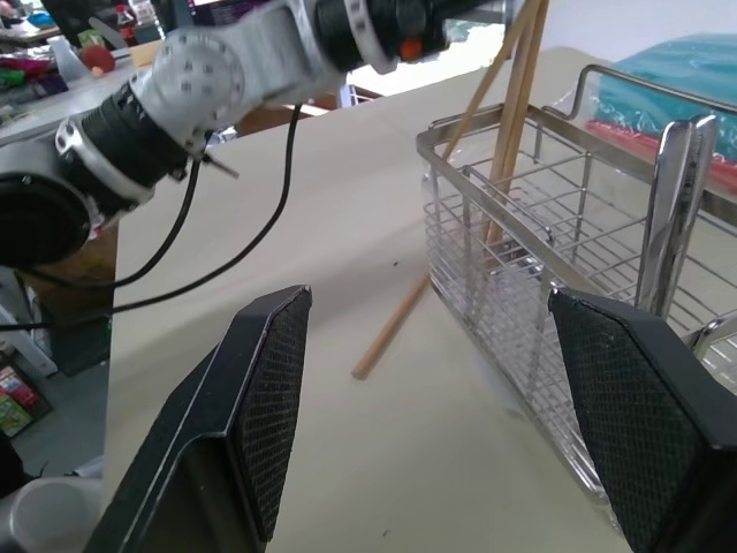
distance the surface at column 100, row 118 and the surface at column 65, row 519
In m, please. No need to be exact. about 0.38 metres
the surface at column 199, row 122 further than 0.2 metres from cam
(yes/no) yes
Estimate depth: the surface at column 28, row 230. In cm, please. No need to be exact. about 26 centimetres
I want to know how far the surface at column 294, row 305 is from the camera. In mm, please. about 90 millimetres
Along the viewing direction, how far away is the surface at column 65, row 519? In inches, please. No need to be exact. about 17 inches
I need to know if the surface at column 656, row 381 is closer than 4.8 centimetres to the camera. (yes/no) no
